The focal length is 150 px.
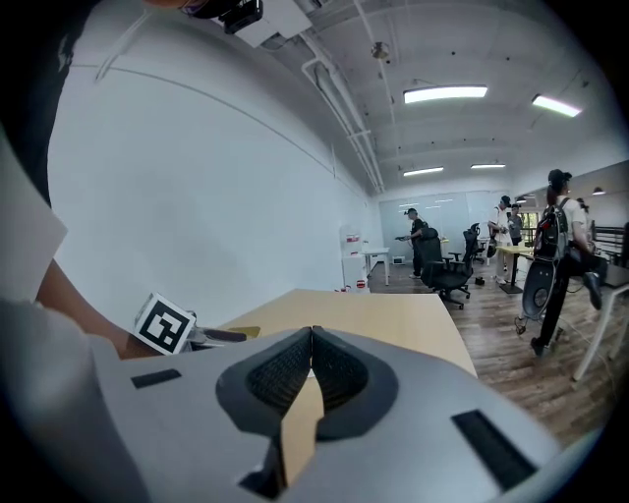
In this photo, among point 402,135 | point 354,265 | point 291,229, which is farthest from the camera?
point 402,135

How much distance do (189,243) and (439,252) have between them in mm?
2572

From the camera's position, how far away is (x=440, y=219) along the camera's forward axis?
366.2 centimetres

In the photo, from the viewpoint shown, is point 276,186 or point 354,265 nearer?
point 276,186

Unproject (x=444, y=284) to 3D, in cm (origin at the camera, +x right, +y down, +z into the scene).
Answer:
(155.2, 38.5, 142.5)

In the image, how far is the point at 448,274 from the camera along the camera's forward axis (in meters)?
1.606

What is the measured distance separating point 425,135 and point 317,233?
13.143 ft

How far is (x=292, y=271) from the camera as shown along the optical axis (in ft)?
3.757

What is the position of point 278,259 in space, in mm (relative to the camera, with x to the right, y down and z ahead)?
(-257, 53, 1024)

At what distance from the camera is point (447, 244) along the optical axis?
11.963 feet

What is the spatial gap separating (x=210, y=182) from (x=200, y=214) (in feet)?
0.589

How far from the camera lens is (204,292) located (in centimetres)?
57.8

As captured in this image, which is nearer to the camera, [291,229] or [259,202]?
[259,202]

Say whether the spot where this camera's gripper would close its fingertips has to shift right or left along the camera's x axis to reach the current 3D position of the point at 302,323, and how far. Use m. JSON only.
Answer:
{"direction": "left", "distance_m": 0.052}

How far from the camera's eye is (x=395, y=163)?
3.907 meters

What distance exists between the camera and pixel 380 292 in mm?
2542

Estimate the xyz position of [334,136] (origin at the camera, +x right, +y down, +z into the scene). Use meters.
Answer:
(0.347, -2.075, 2.237)

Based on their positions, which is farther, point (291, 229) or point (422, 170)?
point (422, 170)

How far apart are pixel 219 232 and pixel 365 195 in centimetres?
412.2

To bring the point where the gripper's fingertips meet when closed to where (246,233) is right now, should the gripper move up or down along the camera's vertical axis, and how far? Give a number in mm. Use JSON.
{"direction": "up", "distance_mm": 162}

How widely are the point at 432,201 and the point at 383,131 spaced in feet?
8.499

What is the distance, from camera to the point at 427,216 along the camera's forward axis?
3869mm

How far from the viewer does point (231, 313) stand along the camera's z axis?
68.2cm

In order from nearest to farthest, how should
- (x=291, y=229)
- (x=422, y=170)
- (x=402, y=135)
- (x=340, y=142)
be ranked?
(x=291, y=229) < (x=340, y=142) < (x=402, y=135) < (x=422, y=170)

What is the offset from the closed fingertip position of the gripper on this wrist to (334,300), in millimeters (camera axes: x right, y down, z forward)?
(124, 235, 757)

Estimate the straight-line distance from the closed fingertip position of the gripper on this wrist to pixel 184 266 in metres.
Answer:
0.678

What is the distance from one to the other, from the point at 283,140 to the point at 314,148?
2.046ft
